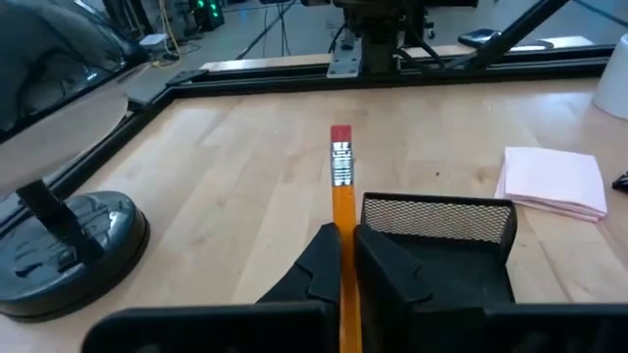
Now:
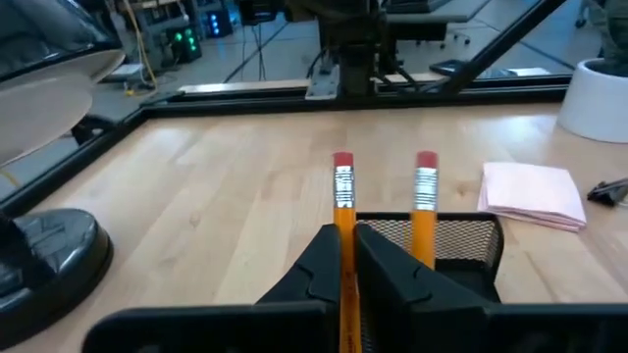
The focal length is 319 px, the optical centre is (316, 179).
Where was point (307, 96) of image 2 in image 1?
[329, 74]
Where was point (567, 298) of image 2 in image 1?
[577, 290]
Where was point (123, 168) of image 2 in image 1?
[154, 149]
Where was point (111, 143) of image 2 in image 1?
[142, 125]
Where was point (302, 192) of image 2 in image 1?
[322, 176]
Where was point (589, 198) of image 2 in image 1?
[614, 187]
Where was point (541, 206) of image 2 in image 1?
[561, 195]
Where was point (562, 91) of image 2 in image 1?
[602, 66]
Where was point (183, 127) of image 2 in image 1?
[208, 107]
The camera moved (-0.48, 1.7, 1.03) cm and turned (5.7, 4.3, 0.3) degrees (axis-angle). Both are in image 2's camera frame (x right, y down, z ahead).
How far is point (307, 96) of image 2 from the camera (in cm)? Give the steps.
Same point in image 1: (329, 74)
Lens distortion: small
With the camera's turn undone = (329, 74) rotated by (-5.7, -4.3, -0.3) degrees = (305, 108)
Shift in y = 108 - 96 = 12 px
Pixels from centre = 108 - 179 = -71 px
Depth = (focal length * move down - pixels from centre * move ahead) / shift = (319 * 1.7 - (-71) * 1.03) / 12 = (542.3 - (-73.13)) / 12 = 615.43 / 12 = 51.3 cm
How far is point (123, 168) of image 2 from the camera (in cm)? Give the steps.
Same point in image 1: (154, 149)
Lens distortion: small
With the camera's turn undone = (154, 149) rotated by (-5.7, -4.3, -0.3) degrees = (123, 181)
Shift in y = 181 - 168 = 13 px
Pixels from centre = 181 - 179 = 2 px
Depth = (focal length * move down - pixels from centre * move ahead) / shift = (319 * 1.7 - 2 * 1.03) / 13 = (542.3 - 2.06) / 13 = 540.24 / 13 = 41.6 cm
